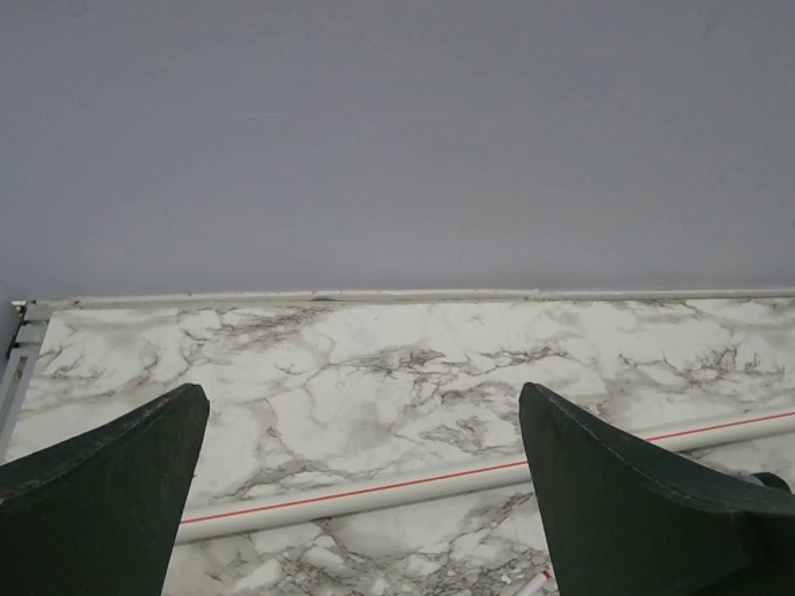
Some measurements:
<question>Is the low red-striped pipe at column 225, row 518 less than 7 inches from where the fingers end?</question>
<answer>no</answer>
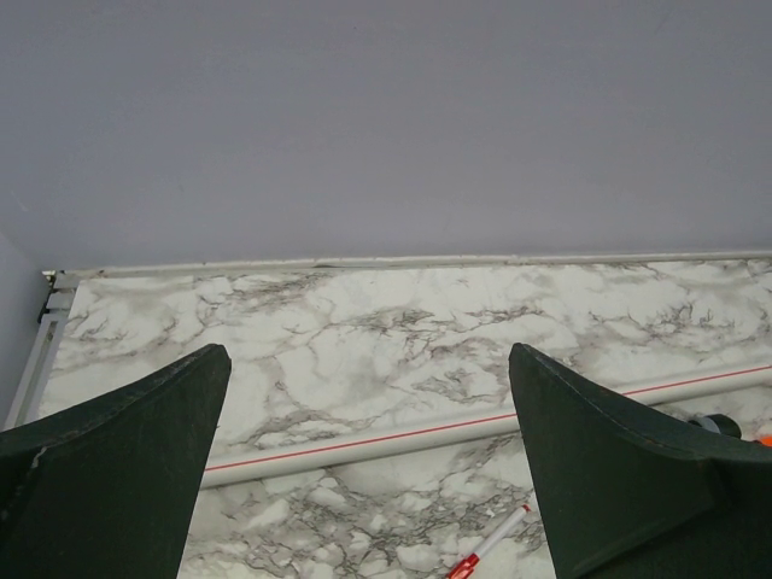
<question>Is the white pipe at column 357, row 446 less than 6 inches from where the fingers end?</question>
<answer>no</answer>
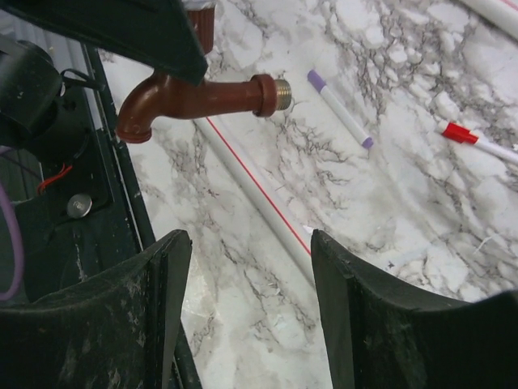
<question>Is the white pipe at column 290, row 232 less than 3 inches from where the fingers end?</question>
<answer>no</answer>
